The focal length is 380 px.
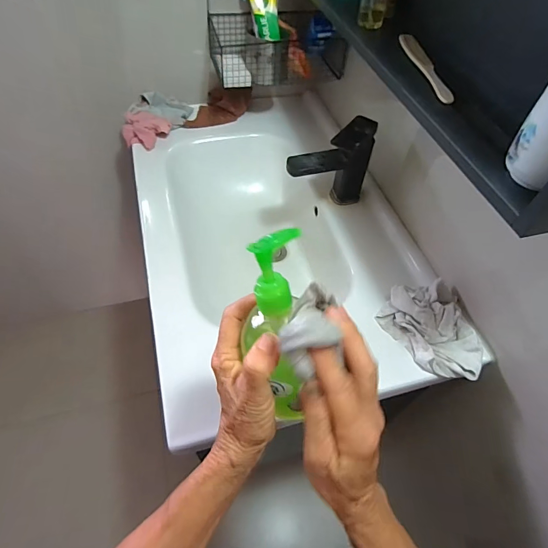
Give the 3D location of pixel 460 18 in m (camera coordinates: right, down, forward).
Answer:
(0.240, -0.329, 0.484)

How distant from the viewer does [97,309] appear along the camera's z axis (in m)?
1.502

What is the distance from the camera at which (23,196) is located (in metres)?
1.270

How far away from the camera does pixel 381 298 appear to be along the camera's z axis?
0.627m

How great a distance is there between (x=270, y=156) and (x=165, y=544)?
2.488 feet

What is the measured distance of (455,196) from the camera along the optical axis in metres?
0.584

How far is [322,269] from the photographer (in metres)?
0.775

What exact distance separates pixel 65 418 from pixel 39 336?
0.335m

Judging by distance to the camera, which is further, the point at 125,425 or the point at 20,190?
the point at 125,425

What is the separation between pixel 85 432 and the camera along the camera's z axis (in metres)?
1.451

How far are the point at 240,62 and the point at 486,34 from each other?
1.579ft

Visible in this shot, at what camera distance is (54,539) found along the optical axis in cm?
130.2

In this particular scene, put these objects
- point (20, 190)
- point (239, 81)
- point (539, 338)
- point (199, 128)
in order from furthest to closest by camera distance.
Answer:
point (20, 190) → point (199, 128) → point (239, 81) → point (539, 338)

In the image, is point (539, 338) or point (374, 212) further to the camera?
point (374, 212)

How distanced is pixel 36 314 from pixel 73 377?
0.286m

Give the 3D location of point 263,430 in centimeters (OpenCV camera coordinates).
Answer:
(-0.8, 11.9, 28.6)

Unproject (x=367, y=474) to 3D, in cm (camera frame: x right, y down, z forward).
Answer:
(6.4, 13.7, 25.7)

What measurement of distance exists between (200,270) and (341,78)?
54.2 cm

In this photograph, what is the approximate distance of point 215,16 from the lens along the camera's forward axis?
807mm

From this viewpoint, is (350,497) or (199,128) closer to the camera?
(350,497)

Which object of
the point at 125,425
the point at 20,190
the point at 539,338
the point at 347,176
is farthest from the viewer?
the point at 125,425

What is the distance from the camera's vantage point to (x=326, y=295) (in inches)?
11.07

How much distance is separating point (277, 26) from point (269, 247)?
737 mm
